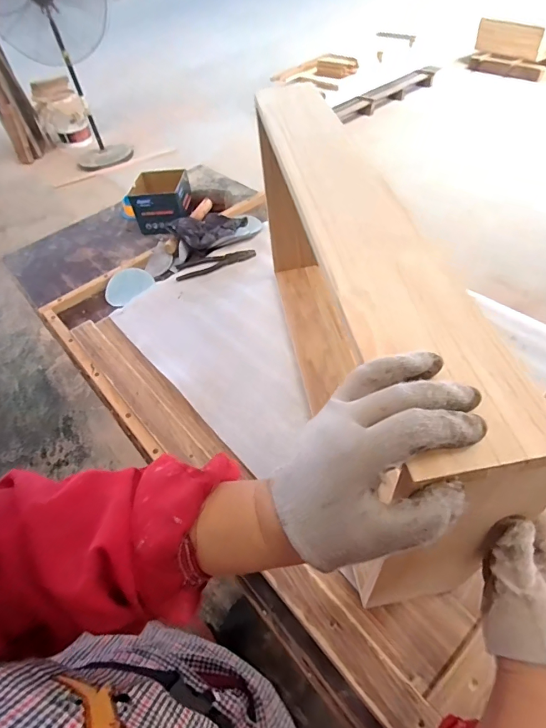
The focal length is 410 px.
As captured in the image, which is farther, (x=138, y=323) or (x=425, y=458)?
(x=138, y=323)

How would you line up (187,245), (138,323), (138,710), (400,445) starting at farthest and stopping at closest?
(187,245) → (138,323) → (138,710) → (400,445)

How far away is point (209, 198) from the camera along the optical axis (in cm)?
118.1

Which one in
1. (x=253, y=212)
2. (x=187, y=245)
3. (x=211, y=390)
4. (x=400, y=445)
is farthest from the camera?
(x=253, y=212)

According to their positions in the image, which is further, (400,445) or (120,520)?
(120,520)

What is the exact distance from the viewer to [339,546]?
0.743 feet

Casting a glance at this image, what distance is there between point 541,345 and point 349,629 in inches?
23.49

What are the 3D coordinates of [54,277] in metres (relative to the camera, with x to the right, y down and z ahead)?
(-0.592, -0.233, 1.113)

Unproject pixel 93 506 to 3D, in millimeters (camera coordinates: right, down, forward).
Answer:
(-111, 89, 255)

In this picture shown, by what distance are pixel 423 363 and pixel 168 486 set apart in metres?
0.177

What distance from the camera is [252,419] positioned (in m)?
0.719

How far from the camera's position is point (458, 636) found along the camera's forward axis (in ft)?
1.592

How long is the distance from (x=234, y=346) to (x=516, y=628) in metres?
0.608

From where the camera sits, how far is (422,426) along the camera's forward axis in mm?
213

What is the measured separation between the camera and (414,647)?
1.580 feet

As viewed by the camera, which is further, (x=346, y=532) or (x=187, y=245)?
(x=187, y=245)

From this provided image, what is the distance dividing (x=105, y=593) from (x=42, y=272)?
3.581ft

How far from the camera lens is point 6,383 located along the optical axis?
6.699ft

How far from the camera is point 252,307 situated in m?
0.876

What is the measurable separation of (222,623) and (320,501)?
1.253 meters

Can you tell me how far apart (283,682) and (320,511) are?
1.260 metres

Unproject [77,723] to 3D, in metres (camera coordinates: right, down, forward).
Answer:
(-0.096, 0.176, 0.202)

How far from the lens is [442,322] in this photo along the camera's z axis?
0.971 ft
